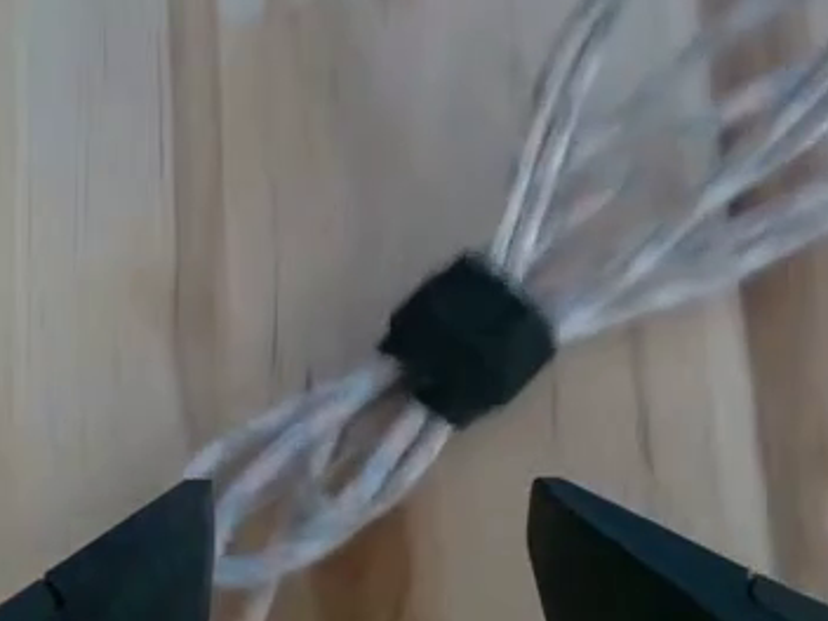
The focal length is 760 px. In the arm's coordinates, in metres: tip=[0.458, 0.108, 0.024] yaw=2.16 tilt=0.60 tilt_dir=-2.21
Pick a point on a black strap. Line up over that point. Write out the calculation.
Black strap: at (466, 335)
Going straight down, the gripper lands at: (396, 507)
Error right in the picture ~ 0.012 m
Error up in the picture ~ 0.026 m
Picture right, in the arm's axes = (cos(yaw), sin(yaw)) = (cos(2.16), sin(2.16)) = (-0.556, 0.831)
Picture up, in the arm's axes = (-sin(yaw), cos(yaw)) = (-0.831, -0.556)
Move = error right * picture right + error up * picture up = 0.012 * (-0.556, 0.831) + 0.026 * (-0.831, -0.556) = (-0.028, -0.004) m
New position = tip + move = (0.458, 0.108) + (-0.028, -0.004) = (0.430, 0.104) m
Distance to move = sqrt((-0.028)**2 + (-0.004)**2) = 0.028 m
Already lined up (within 0.02 m)? 0.028 >= 0.02, so no
